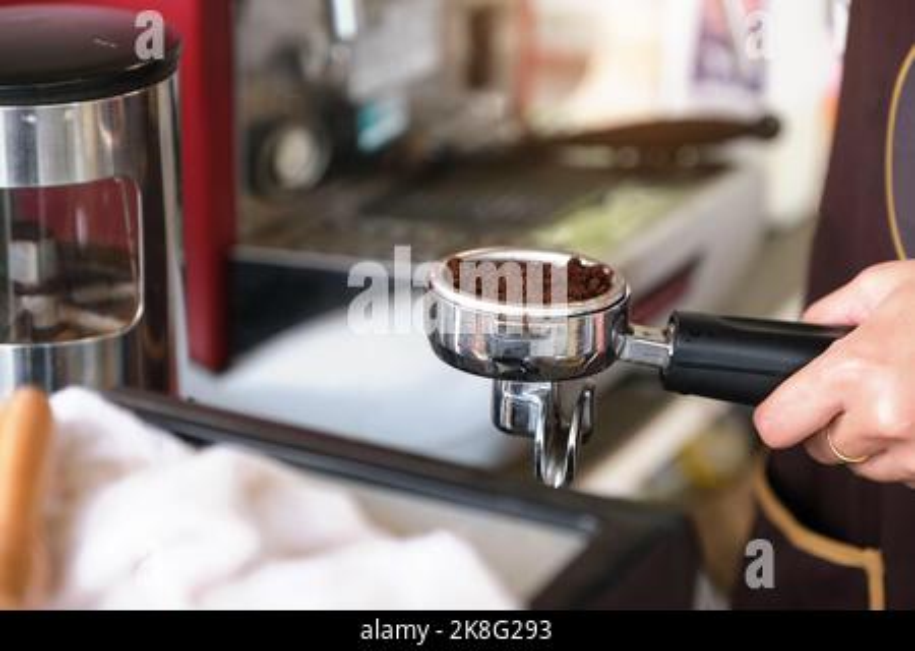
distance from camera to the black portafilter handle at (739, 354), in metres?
Around 0.844 m.
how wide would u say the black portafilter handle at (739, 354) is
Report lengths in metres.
Close to 0.032 m.
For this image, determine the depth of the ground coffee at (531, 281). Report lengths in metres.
It's about 0.807 m away.
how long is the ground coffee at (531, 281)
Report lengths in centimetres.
Around 5.6 cm, longest side.
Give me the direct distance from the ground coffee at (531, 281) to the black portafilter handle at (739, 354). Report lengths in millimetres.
About 90 mm.
